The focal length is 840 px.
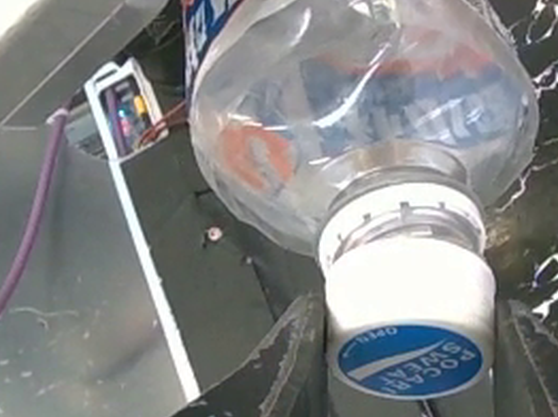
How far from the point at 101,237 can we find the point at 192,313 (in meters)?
0.090

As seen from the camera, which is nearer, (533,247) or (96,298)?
(533,247)

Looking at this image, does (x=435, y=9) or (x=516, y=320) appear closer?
(x=516, y=320)

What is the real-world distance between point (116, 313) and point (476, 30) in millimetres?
436

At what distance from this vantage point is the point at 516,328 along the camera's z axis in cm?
11.9

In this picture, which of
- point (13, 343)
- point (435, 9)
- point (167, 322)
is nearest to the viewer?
point (435, 9)

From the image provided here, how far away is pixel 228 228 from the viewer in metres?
0.544

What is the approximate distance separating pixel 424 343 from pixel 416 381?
0.49 inches

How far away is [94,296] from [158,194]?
77 millimetres

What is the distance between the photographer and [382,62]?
0.511ft

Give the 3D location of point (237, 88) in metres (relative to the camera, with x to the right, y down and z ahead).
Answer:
(-0.008, -0.023, 0.166)

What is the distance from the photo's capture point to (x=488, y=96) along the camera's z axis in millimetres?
160

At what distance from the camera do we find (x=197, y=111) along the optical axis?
173mm

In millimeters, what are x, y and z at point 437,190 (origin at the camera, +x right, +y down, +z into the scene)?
(28, -3, 147)

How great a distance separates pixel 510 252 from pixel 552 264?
26mm

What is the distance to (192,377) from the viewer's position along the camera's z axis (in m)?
0.524

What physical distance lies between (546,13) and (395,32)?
40.0 cm

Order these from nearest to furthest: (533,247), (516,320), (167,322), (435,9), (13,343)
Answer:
1. (516,320)
2. (435,9)
3. (533,247)
4. (167,322)
5. (13,343)

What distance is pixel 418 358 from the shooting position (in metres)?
0.135

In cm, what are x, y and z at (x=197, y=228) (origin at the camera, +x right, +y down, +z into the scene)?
(-5.1, 1.3, 55.2)

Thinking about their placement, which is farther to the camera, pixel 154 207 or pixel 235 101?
pixel 154 207

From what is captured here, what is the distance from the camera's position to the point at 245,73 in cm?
16.5

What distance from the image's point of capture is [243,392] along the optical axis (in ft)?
0.331
